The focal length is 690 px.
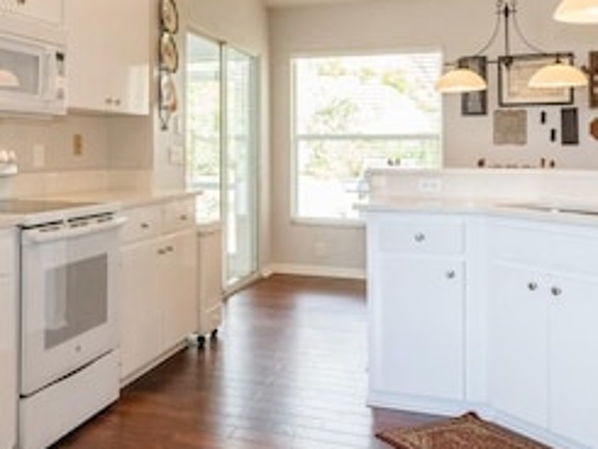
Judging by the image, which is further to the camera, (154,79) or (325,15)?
(325,15)

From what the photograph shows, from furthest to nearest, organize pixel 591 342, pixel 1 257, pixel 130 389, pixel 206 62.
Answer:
pixel 206 62
pixel 130 389
pixel 591 342
pixel 1 257

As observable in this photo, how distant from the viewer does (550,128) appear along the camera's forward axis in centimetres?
653

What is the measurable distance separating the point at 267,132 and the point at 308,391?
369 centimetres

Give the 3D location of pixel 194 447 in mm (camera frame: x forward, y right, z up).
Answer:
(2885, -455, -910)

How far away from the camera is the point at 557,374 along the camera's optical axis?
3.04 meters

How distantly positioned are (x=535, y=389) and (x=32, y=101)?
2.51 metres

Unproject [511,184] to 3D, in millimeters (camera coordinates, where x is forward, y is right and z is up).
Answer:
(3923, 1083, 234)

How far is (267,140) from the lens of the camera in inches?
270

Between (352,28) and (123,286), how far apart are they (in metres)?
4.35

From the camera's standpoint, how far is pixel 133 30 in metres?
3.95

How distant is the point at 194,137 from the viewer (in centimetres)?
523

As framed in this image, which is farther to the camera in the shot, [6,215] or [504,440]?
[504,440]

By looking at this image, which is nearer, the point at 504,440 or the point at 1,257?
the point at 1,257

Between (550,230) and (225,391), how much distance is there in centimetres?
170

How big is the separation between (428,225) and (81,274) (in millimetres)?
1621

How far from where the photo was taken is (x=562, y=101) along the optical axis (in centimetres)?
647

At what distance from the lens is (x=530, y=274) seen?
3.13m

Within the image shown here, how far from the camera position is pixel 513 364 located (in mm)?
3239

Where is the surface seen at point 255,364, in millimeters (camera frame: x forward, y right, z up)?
(4025, -285, -788)

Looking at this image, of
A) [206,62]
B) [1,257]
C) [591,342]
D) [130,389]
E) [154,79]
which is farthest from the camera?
[206,62]

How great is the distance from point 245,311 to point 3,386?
2.99 meters

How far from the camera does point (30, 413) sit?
2569mm
